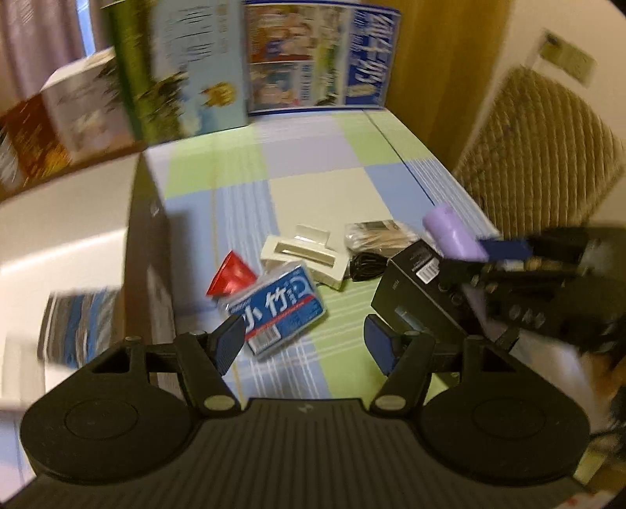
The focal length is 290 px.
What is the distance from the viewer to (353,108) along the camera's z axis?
0.546 m

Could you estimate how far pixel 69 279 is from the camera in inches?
10.84

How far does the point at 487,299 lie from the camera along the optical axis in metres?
0.135

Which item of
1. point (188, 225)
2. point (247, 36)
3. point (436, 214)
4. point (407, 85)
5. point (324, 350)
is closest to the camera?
point (436, 214)

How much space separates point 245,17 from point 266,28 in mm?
41

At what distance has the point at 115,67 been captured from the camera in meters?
0.305

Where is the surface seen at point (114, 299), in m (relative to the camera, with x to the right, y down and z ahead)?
(-0.192, 0.051, 0.245)

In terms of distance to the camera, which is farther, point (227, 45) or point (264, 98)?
point (264, 98)

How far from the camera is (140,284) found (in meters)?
0.186

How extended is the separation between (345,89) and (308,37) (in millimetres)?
133

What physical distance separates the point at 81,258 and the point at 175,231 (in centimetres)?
14.0

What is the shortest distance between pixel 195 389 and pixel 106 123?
495 millimetres

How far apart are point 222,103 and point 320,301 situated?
0.374 m

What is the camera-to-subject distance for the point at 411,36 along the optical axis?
20.62 inches

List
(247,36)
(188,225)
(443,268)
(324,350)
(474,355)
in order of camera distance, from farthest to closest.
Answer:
(247,36) > (188,225) > (324,350) > (443,268) > (474,355)

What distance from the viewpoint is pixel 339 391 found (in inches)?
9.33

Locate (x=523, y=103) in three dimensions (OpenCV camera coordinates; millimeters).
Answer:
(593, -396, 553)

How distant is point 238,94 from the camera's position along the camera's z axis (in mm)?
433

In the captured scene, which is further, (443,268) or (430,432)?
(443,268)

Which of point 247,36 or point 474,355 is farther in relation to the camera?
point 247,36

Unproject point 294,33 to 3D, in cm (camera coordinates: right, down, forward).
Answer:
(-1.9, -36.6, 39.7)

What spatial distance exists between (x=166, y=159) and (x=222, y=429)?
466 millimetres

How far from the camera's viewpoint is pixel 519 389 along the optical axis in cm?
5.3
